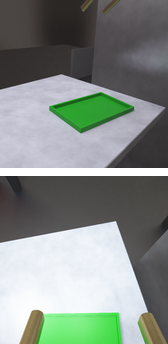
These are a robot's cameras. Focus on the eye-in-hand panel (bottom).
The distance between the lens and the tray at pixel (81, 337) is 1.3ft.
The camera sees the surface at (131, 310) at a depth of 1.4ft.
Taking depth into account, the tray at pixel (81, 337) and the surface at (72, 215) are 3.9ft apart.
